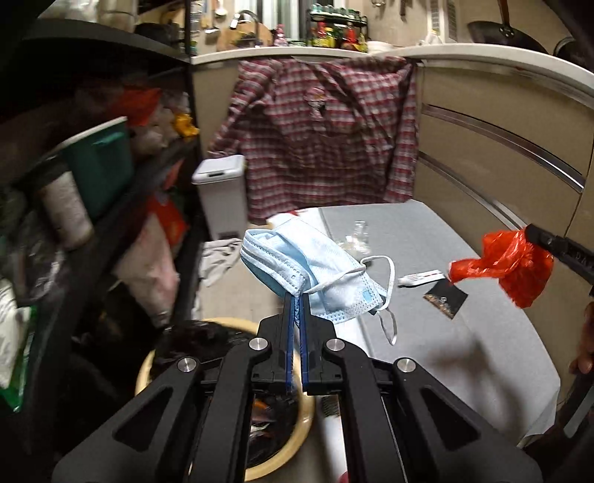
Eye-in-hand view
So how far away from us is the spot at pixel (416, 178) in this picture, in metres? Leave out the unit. 0.728
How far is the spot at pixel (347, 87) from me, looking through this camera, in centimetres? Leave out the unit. 71.0
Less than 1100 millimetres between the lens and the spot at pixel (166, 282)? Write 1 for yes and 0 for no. 1
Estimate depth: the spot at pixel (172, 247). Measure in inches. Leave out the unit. 28.1
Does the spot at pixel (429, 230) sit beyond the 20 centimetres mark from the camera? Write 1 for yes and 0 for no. 1
